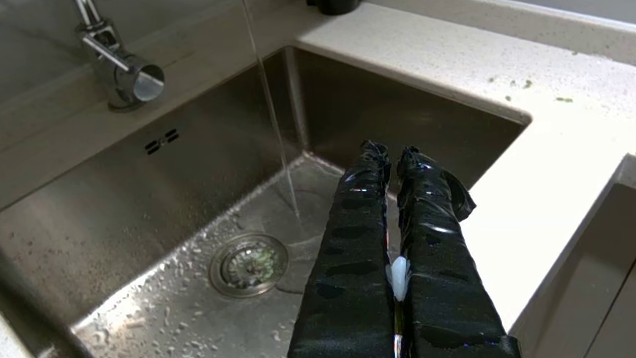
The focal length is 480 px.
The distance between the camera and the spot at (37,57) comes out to 60.8 cm.
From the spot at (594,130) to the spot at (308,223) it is 41.7 cm.
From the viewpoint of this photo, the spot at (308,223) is 74.6 cm away.
